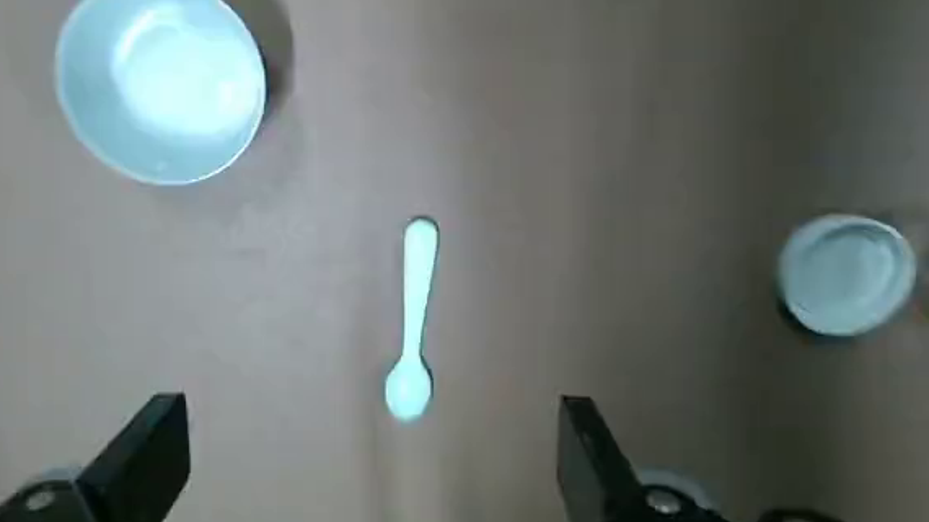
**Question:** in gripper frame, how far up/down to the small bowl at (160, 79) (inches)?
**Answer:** 3.8 inches up.

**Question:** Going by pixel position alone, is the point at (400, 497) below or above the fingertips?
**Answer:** Below.

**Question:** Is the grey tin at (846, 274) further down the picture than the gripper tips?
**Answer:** Nope.

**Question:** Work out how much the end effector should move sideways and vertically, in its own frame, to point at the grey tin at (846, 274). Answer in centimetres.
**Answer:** 30.7 centimetres right, then 3.6 centimetres down.

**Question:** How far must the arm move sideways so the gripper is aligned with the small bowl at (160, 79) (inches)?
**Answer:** 6.1 inches left.

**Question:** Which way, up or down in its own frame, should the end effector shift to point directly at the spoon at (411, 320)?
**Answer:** Down.

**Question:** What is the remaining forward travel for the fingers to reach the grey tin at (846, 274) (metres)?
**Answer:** Approximately 0.283 metres.

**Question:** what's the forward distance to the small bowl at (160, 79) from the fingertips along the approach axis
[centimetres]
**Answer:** Approximately 25.6 centimetres.

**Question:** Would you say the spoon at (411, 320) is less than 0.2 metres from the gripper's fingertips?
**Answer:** Nope.

